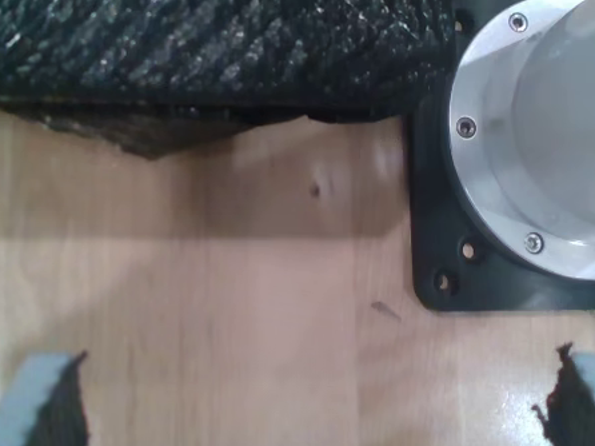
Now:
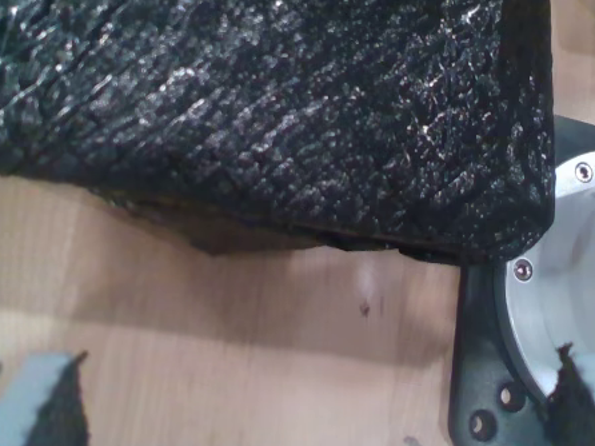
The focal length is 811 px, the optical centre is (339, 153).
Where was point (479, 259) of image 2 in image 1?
[387, 111]
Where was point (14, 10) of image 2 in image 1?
out of view
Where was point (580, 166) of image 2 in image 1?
[514, 17]
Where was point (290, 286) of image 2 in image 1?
[236, 179]
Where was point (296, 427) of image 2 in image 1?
[263, 309]
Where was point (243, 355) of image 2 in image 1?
[199, 250]
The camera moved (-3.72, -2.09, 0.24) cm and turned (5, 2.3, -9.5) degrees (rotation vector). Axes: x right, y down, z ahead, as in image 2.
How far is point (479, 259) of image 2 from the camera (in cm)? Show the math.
In image 1: (387, 111)
Lens distortion: small
With the camera's turn undone = (387, 111) rotated by (-5, -2.3, 9.5) degrees = (355, 187)
Disparity in x = 355 − 479 = -124 px
Pixels from centre = 355 − 339 = 16 px
Depth = (focal length × move right − pixels from centre × move ahead) / disparity = (811 × (-3.72) − 16 × 0.24) / (-124) = (-3016.92 − 3.84) / (-124) = -3020.76 / (-124) = 24.4 cm
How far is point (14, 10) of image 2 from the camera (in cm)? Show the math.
In image 1: out of view, so can't triangulate
Depth ≈ 20.0 cm
